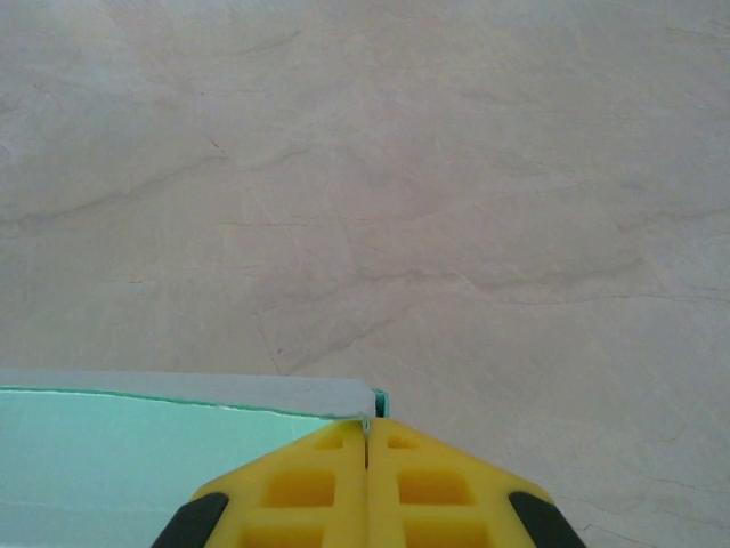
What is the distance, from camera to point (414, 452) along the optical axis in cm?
7.5

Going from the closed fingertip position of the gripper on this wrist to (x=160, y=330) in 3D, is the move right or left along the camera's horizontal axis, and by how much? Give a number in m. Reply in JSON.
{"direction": "left", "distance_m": 0.112}

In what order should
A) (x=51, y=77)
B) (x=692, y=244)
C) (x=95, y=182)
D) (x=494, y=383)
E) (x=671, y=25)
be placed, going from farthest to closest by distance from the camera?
(x=51, y=77) > (x=671, y=25) > (x=95, y=182) > (x=692, y=244) > (x=494, y=383)

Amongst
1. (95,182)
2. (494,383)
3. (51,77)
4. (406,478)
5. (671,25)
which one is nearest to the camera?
(406,478)

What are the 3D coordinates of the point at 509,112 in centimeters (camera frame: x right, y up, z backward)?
(10.3, 11.2, -30.8)

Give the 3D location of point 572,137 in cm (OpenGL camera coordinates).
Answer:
(13.9, 9.0, -29.1)

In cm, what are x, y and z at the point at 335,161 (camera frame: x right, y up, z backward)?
(-1.6, 7.6, -30.0)

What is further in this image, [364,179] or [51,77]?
[51,77]

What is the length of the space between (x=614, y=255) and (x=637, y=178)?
0.199 ft

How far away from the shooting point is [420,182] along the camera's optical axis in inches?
11.16

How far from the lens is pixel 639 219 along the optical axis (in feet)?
0.836

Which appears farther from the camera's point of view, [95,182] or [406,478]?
[95,182]

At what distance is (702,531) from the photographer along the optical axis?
179 millimetres

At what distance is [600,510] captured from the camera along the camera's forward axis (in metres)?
0.185

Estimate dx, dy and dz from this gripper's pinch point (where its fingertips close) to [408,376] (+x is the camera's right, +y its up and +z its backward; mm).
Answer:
(23, -15, -129)

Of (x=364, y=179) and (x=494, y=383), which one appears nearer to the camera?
(x=494, y=383)

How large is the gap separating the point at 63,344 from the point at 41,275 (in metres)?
0.055

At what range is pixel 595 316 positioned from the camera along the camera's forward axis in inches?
8.97

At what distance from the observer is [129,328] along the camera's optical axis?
25.1 centimetres

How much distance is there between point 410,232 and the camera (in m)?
0.265

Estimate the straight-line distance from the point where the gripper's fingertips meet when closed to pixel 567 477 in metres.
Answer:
0.143

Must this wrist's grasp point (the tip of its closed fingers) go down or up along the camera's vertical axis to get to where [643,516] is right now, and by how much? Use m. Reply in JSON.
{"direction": "down", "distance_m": 0.064}

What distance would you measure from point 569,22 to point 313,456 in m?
0.400

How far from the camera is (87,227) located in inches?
11.48

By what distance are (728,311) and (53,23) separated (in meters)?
0.581

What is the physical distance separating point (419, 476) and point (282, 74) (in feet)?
1.140
